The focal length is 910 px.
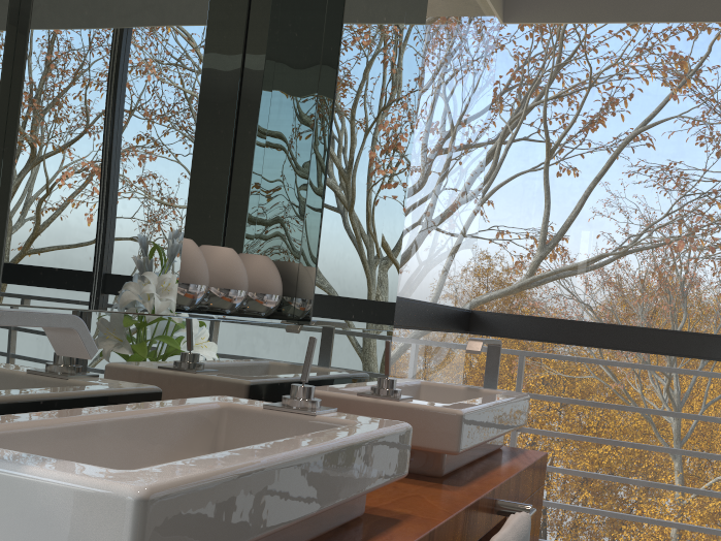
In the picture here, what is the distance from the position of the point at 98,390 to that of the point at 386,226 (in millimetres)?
1235

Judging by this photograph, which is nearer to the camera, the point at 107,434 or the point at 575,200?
the point at 107,434

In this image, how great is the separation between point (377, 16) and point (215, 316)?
0.93 meters

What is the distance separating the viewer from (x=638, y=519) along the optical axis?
6776mm

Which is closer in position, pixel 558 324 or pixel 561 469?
pixel 558 324

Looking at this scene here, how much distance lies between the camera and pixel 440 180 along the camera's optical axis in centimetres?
1380

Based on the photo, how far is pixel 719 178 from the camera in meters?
5.15

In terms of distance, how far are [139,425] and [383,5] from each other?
1364 millimetres

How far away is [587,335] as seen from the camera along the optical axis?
3.34 metres

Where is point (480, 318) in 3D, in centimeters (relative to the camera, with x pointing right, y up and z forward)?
(46, -18, 349)

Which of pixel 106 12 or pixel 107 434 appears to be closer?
pixel 107 434

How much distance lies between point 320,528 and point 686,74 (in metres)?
15.8

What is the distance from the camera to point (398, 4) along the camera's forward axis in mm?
2342

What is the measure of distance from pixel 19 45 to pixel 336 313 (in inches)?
44.1

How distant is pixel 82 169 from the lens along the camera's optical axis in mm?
1236

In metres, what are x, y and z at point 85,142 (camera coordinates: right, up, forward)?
(-0.37, 0.17, 1.24)

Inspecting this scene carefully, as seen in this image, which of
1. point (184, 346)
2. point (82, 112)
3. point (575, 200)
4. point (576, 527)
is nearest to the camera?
point (82, 112)

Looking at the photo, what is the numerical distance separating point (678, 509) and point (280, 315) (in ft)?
113

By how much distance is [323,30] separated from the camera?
2038mm

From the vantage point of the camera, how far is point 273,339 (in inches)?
73.4

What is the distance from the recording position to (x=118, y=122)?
4.27 feet

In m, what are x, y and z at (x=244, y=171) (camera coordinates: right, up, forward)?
(-0.26, 0.22, 2.08)

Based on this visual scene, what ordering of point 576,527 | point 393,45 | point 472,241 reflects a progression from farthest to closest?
point 576,527, point 472,241, point 393,45
